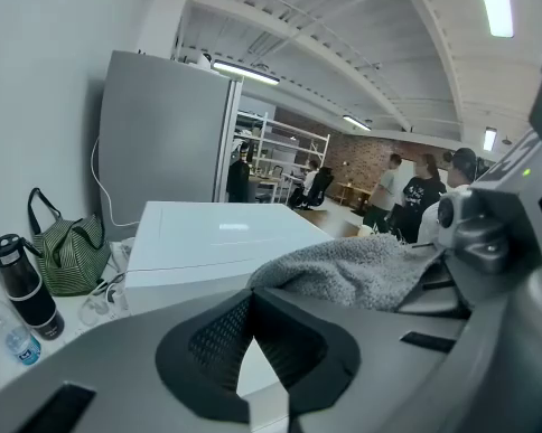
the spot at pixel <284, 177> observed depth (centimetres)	379.4
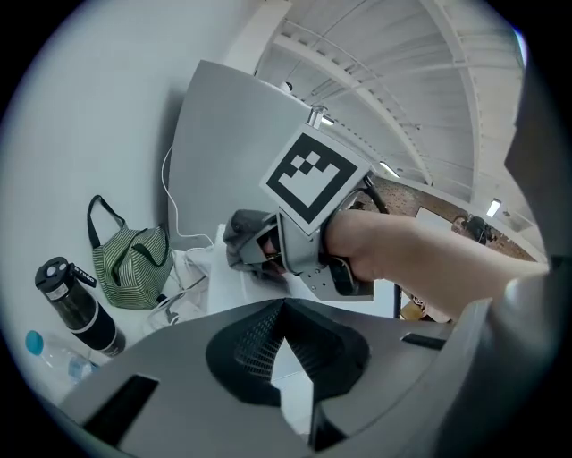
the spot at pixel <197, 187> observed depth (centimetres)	44.7
